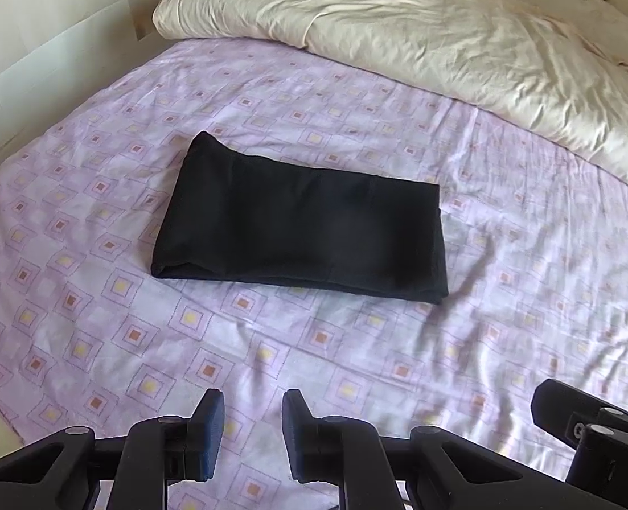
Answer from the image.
The distance separating the black pants at (298, 230) and the pink patterned sheet at (122, 333) is roughly 22 centimetres.
The distance separating pixel (53, 68) and pixel (588, 194) is roughly 155 centimetres.
The distance separating pixel (522, 94) and pixel (295, 271) is roughly 55 centimetres.
The distance separating pixel (257, 202) and pixel (62, 165) is roughly 31 centimetres.
